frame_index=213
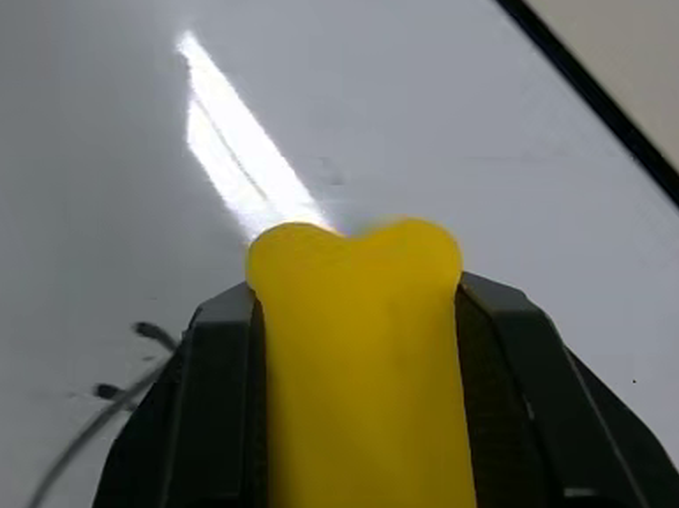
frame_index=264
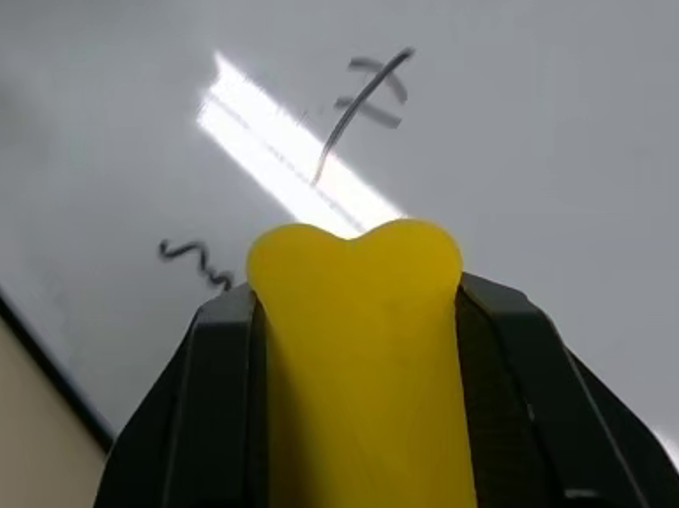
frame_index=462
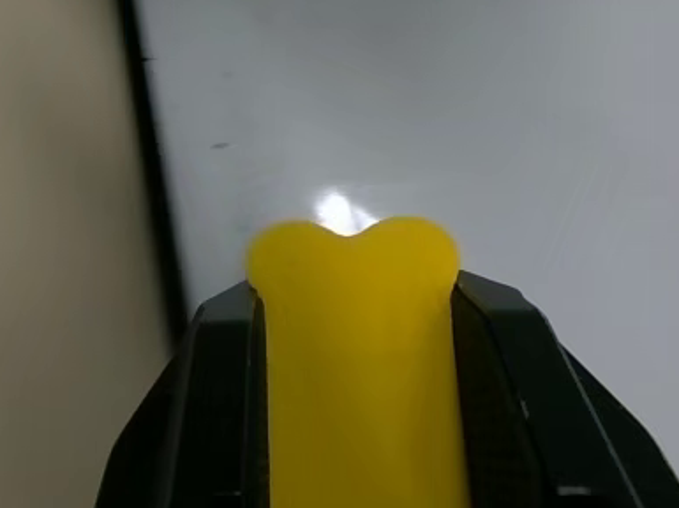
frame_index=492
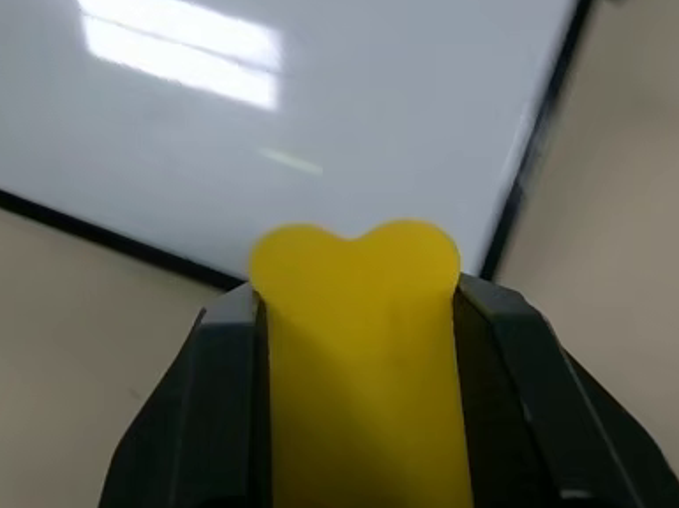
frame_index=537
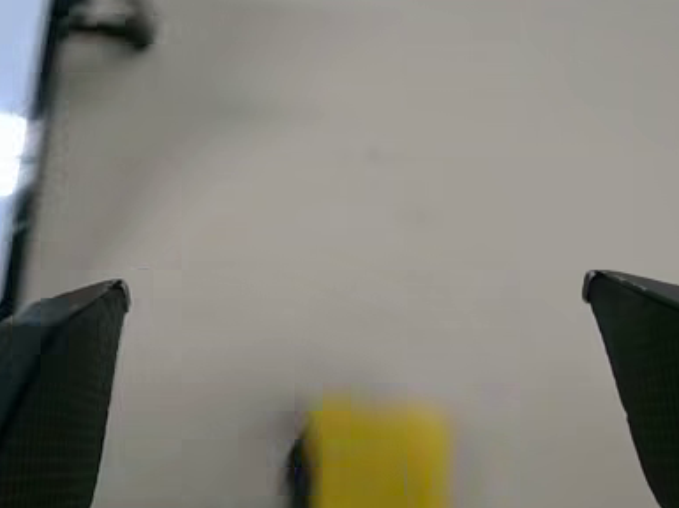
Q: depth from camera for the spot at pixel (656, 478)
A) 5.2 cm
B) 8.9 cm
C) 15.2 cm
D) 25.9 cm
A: B
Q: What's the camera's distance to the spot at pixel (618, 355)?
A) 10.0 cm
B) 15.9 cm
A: A
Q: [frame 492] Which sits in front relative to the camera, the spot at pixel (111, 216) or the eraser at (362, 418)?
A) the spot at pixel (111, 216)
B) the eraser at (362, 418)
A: B
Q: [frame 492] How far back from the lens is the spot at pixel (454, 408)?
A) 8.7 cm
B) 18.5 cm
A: A
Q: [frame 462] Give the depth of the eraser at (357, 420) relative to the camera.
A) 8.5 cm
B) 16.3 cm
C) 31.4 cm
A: A
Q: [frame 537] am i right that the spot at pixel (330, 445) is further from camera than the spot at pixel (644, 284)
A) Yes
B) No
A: A
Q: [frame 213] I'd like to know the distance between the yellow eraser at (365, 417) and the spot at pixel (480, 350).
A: 1.6 cm.
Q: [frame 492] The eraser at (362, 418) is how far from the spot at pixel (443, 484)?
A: 1.2 cm.
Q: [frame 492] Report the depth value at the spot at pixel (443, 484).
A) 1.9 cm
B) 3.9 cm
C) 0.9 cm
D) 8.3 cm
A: D
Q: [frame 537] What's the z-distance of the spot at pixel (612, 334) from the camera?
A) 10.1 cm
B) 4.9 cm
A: A
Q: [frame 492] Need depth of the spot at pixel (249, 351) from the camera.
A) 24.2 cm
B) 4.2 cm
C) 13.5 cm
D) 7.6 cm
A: D
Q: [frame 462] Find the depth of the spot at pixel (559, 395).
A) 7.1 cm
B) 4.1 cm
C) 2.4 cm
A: A
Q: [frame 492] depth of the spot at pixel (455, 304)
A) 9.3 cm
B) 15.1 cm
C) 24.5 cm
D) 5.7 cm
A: A
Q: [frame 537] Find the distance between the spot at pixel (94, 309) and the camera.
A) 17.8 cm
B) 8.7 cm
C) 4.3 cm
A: B
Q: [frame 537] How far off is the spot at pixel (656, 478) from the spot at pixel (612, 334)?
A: 2.1 cm.
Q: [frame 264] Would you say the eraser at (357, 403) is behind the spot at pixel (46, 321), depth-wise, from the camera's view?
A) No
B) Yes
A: A
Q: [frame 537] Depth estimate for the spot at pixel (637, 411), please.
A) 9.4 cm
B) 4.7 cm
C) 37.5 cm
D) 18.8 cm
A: A
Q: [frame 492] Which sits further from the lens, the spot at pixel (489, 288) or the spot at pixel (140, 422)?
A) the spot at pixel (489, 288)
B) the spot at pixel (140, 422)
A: A
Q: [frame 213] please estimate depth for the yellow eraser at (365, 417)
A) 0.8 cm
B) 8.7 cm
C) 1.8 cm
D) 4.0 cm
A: B
